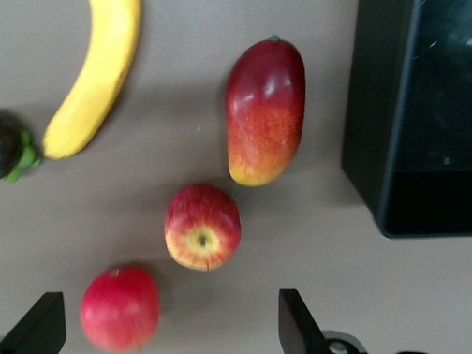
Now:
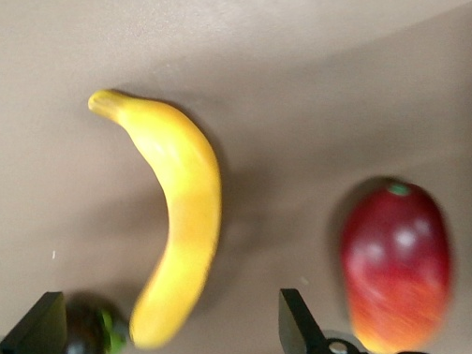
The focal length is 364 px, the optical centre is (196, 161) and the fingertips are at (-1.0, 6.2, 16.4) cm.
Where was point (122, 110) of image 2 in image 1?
out of view
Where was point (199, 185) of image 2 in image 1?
[121, 4]
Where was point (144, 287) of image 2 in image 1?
[61, 105]
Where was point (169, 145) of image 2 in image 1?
out of view
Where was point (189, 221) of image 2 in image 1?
[107, 36]
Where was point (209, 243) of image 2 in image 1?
[121, 58]
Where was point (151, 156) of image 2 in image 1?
out of view
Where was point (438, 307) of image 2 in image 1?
[288, 136]
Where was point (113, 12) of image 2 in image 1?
out of view
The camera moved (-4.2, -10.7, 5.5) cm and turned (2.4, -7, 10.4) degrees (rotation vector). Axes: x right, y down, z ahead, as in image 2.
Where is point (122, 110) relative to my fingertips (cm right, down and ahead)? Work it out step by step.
Same point in image 1: out of view, so can't triangulate
Depth by eye: about 22.3 cm
Right of the camera = (x - centre x) * depth / focal length = (122 - 196) * 22.3 / 364 = -4.5 cm
Down from the camera = (y - centre y) * depth / focal length = (110 - 161) * 22.3 / 364 = -3.1 cm
From the fingertips = (right, down, depth) - fingertips = (-4.5, -3.1, 22.3) - (-1.0, 6.2, 16.4) = (-3.5, -9.3, 5.9) cm
Would the fingertips close on that exact spot? no
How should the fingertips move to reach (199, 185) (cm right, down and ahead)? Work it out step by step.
Same point in image 1: (121, 4)
Lens distortion: small
Corrected for the turn = (121, 4) rotated by (-2.4, 7, -10.4) degrees = (142, 36)
Parallax in y = 36 - 185 = -149 px
Pixels from centre = 36 - 161 = -125 px
Depth = (focal length * move down - pixels from centre * move ahead) / parallax = (364 * (-10.7) - (-125) * 5.5) / (-149) = (-3894.8 - (-687.5)) / (-149) = -3207.3 / (-149) = 21.5 cm
Right of the camera = (x - centre x) * depth / focal length = (199 - 196) * 21.5 / 364 = 0.2 cm
Down from the camera = (y - centre y) * depth / focal length = (185 - 161) * 21.5 / 364 = 1.4 cm
From the fingertips = (right, down, depth) - fingertips = (0.2, 1.4, 21.5) - (-1.0, 6.2, 16.4) = (1.2, -4.8, 5.1) cm
Would the fingertips close on that exact spot? no
